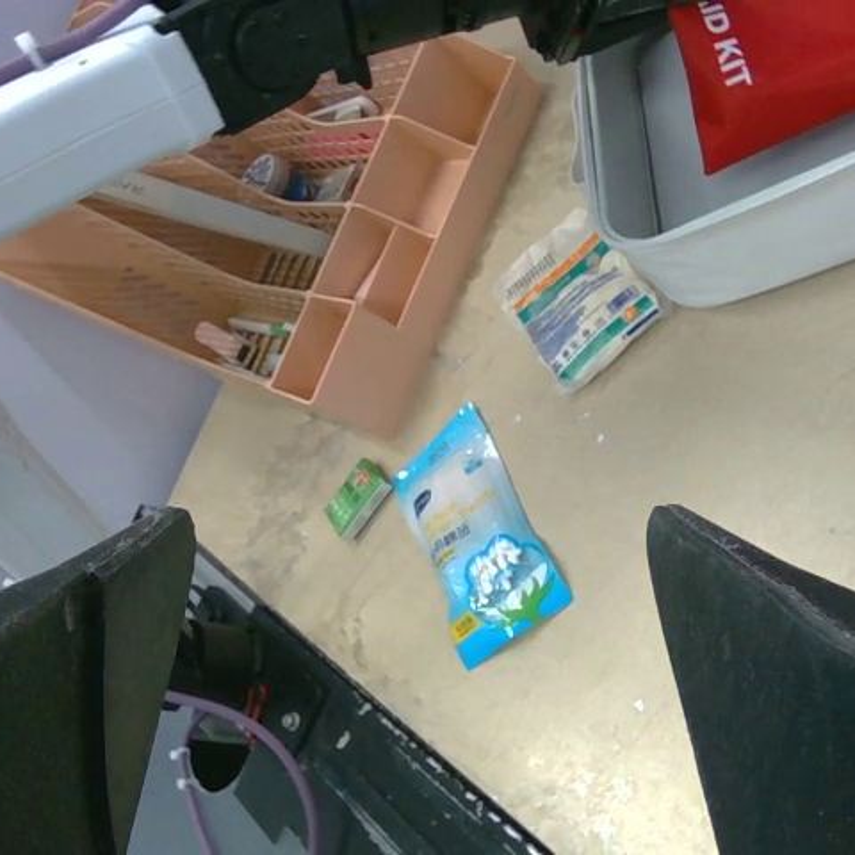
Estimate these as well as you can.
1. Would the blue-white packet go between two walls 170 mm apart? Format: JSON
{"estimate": true}
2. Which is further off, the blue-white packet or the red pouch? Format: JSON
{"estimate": "blue-white packet"}
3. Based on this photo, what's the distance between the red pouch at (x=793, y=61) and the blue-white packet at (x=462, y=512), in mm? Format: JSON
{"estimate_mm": 332}
